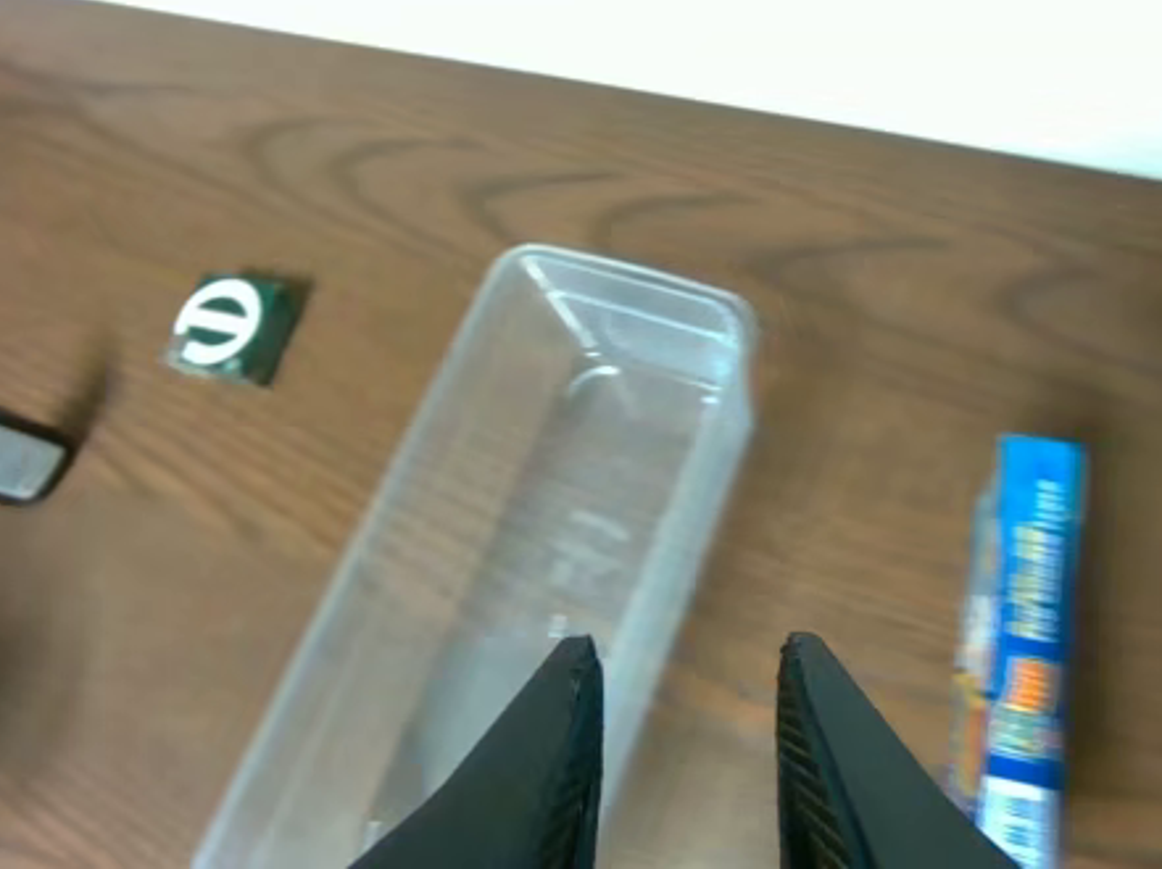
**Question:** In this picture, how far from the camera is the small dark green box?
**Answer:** 51.6 centimeters.

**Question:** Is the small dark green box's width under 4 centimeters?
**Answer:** No.

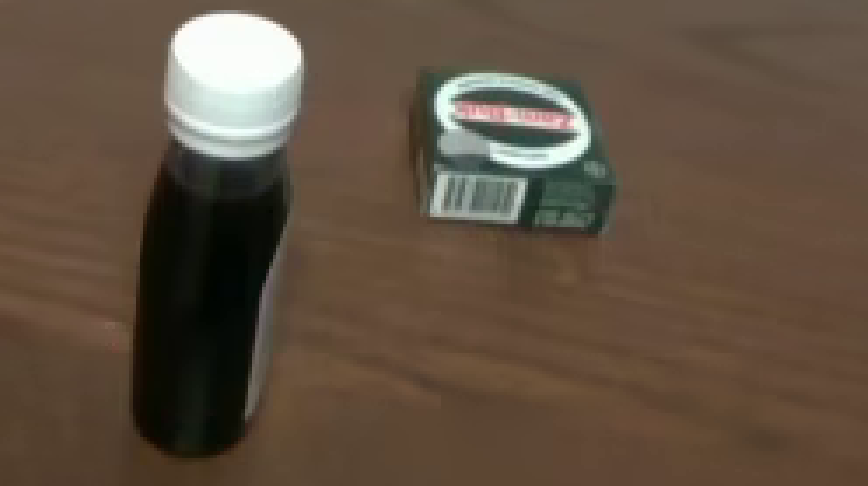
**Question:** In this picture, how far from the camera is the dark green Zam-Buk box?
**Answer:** 38.2 centimeters.

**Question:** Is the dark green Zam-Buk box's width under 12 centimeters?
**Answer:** Yes.

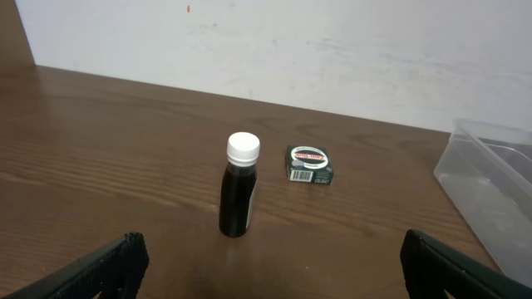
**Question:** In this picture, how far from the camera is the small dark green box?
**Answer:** 37.9 centimeters.

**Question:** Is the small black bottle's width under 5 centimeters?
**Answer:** Yes.

